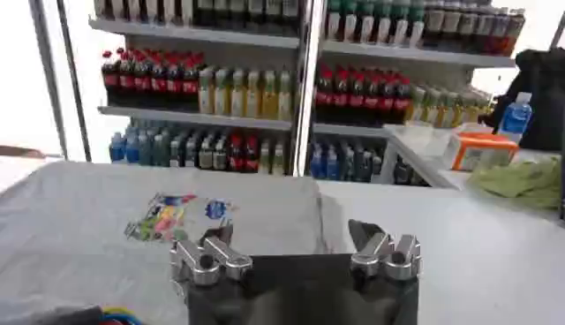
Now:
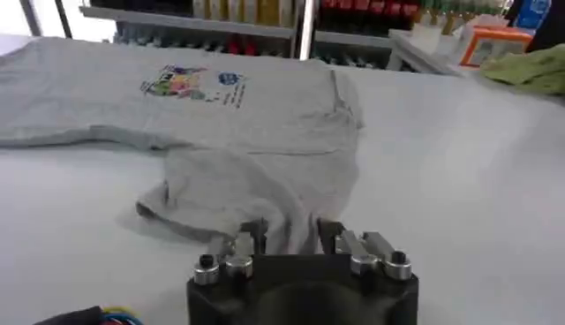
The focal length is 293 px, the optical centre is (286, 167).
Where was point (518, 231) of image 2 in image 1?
out of view
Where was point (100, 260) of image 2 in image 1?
out of view
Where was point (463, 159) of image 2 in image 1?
out of view
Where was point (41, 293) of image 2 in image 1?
out of view
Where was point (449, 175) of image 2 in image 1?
out of view
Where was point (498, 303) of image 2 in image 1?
out of view
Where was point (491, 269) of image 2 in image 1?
out of view
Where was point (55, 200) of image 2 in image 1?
out of view
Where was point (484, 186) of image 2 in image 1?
out of view
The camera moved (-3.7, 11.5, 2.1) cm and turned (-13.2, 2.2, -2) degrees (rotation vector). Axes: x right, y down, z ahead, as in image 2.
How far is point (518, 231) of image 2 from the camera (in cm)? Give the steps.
Same point in image 1: out of view, so can't triangulate
Depth by eye: about 25.0 cm
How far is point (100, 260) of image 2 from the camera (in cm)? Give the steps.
Same point in image 1: out of view, so can't triangulate
Depth by eye: about 18.8 cm
